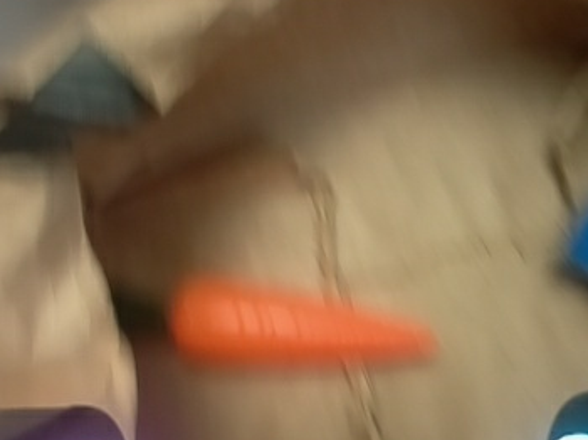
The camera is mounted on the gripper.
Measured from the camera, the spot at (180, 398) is 21.3 cm away.
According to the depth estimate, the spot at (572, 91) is 23.0 cm from the camera.
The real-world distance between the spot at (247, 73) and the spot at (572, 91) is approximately 13.6 cm.
